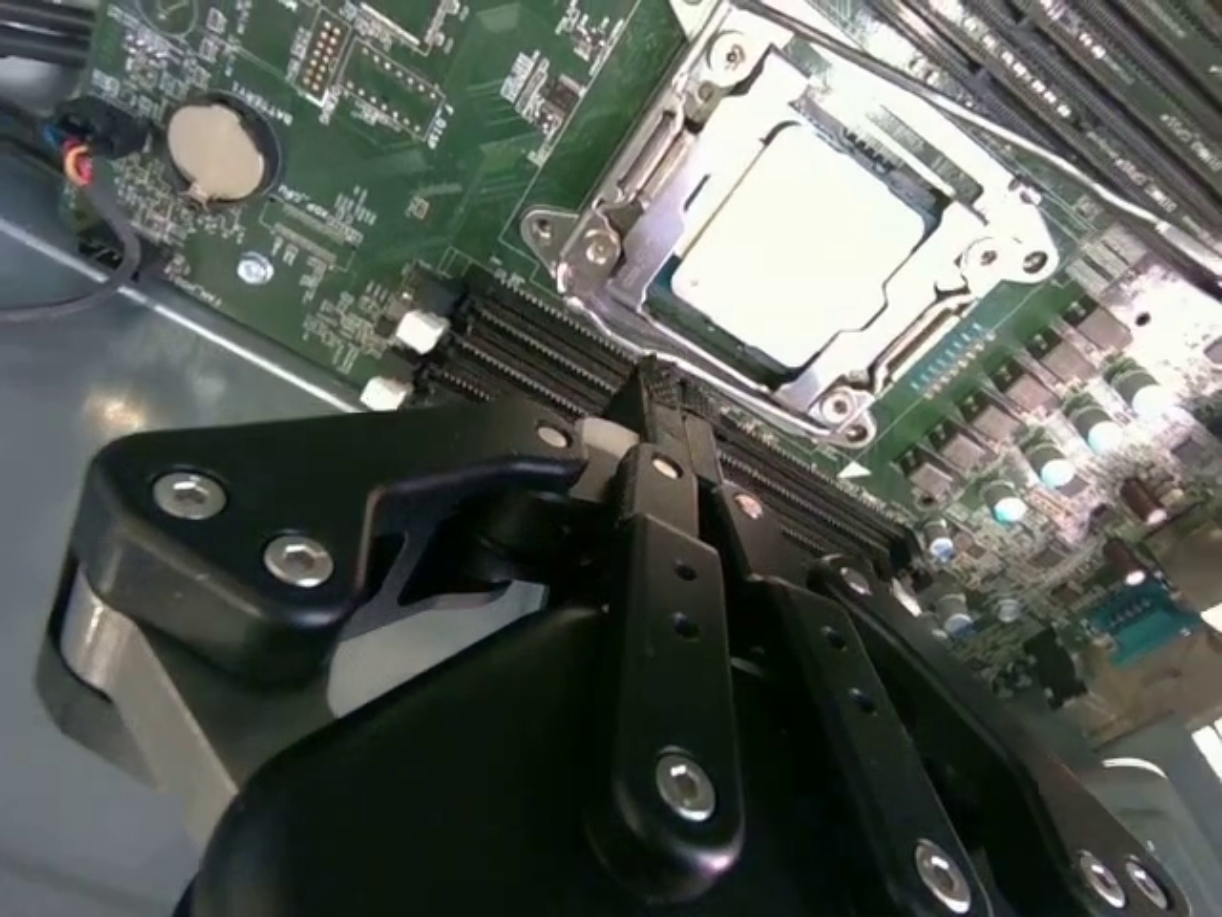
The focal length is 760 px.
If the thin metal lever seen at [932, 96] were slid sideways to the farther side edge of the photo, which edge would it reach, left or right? left
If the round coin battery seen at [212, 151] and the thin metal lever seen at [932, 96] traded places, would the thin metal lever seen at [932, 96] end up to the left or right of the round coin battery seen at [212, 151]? left
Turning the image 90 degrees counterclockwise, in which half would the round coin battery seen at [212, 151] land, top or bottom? bottom
